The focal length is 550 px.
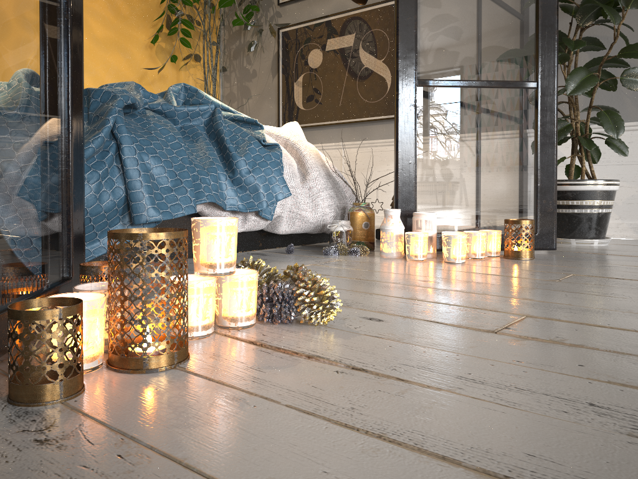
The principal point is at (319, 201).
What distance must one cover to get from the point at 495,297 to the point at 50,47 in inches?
41.2

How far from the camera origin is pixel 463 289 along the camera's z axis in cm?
137

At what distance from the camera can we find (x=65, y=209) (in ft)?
3.45

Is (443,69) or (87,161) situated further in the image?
(443,69)

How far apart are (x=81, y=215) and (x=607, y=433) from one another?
3.20ft

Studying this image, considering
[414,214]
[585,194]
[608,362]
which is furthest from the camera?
[585,194]

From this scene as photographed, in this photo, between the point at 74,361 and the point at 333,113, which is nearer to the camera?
the point at 74,361

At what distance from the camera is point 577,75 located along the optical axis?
2.27 m

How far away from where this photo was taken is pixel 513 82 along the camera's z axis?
84.5 inches

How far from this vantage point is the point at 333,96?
4.04 metres

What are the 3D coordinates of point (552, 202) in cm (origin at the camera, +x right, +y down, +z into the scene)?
(92, 0, 216)

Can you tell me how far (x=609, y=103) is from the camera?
2.90 metres

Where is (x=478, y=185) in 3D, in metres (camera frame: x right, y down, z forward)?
(0.62, -0.06, 2.15)

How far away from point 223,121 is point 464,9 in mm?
1022

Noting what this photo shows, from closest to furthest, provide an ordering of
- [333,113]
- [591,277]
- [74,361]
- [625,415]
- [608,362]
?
[625,415] → [74,361] → [608,362] → [591,277] → [333,113]

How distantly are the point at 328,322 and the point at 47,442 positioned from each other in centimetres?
57

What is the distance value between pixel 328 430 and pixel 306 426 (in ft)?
0.08

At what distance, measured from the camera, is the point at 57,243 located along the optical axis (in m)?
1.01

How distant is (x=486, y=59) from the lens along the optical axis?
7.03 ft

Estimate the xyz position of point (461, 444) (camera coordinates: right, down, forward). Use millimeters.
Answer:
(137, 233, 530)

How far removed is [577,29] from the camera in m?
2.54

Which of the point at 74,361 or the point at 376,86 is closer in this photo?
the point at 74,361

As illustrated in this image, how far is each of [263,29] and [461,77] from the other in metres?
2.76
